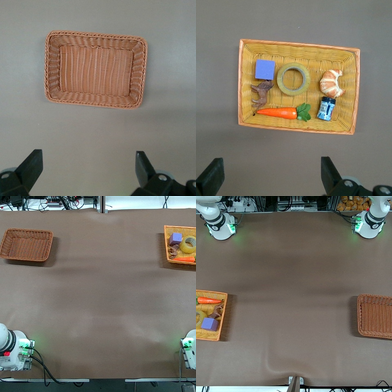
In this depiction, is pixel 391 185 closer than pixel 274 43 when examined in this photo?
No

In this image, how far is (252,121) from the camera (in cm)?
55.3

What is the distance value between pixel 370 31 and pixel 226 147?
2.203 feet

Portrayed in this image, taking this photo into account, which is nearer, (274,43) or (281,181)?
(274,43)

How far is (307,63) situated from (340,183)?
0.524m

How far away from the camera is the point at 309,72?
0.602m

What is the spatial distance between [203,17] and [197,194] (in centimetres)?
64.5

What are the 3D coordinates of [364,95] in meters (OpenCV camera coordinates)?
(0.256, -0.010, 0.618)

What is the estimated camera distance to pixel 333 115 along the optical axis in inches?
24.28

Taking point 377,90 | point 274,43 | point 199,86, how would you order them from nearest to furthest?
point 274,43 → point 199,86 → point 377,90

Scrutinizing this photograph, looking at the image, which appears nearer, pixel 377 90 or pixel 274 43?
pixel 274 43

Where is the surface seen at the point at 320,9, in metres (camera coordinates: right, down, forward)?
(0.094, -0.312, 0.593)

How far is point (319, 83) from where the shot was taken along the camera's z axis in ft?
1.990

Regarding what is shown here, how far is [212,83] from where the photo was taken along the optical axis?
0.582m

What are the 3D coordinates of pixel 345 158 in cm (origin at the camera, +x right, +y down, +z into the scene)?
(19.4, 22.6, 62.7)

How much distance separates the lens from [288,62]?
59.6cm

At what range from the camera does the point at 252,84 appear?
0.581 metres

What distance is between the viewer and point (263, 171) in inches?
23.91

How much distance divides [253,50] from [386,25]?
478 millimetres

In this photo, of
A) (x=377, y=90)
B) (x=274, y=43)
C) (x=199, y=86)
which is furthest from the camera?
(x=377, y=90)

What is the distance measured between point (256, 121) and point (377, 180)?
0.509 m

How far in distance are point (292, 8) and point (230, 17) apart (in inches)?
8.82

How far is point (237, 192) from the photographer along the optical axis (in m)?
0.604
